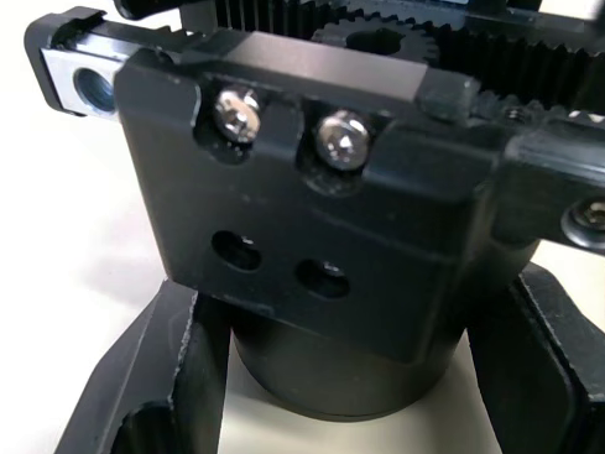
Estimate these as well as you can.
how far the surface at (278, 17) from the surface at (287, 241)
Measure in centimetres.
3.7 cm.

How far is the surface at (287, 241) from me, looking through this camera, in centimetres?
5.2 cm.

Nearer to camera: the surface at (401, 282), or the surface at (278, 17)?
The surface at (401, 282).

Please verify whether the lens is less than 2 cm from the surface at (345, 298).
No.

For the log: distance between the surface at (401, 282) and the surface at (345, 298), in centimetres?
0.7 cm.

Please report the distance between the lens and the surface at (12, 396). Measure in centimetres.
8.7 cm.

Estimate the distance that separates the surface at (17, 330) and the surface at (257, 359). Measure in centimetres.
5.2 cm.

